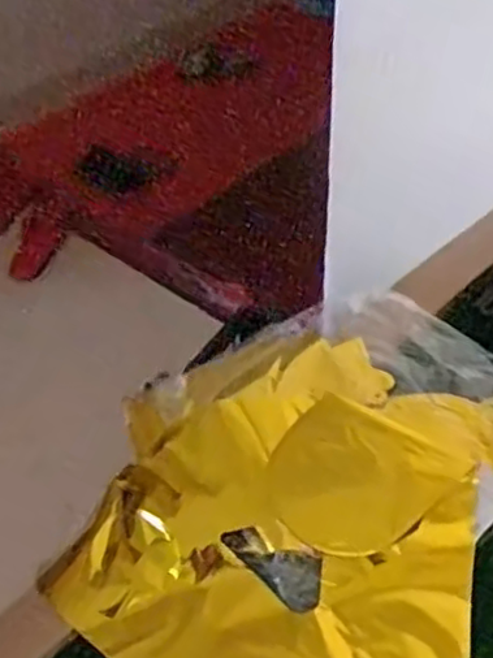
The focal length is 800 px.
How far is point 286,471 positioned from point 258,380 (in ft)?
0.241

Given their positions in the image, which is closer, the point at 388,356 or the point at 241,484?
the point at 241,484

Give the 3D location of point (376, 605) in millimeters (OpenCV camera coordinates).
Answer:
(85, 180, 498)

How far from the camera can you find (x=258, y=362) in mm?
590

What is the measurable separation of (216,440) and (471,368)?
0.212 metres

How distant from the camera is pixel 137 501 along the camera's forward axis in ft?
1.756

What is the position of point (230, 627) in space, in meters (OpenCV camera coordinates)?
(-0.010, 0.189, 0.489)

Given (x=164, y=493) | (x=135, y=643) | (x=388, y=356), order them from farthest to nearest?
(x=388, y=356)
(x=164, y=493)
(x=135, y=643)

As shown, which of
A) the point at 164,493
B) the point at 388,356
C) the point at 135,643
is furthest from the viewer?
the point at 388,356

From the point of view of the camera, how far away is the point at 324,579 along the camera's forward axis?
1.666ft

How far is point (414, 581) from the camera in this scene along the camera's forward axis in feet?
1.657

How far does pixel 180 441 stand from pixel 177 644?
136 millimetres

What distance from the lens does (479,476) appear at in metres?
0.535

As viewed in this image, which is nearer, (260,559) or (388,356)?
(260,559)

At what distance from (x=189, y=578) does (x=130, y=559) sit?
0.040m

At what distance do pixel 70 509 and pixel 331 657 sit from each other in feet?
0.831

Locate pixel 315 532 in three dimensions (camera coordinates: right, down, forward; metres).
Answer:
(0.046, 0.137, 0.523)

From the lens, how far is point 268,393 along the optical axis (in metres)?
0.569

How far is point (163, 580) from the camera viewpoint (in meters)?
0.507

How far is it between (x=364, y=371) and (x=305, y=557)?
0.157 metres

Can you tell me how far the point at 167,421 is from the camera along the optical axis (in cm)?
57.4

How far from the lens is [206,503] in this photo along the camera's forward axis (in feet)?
1.717

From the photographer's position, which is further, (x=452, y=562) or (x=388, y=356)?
(x=388, y=356)
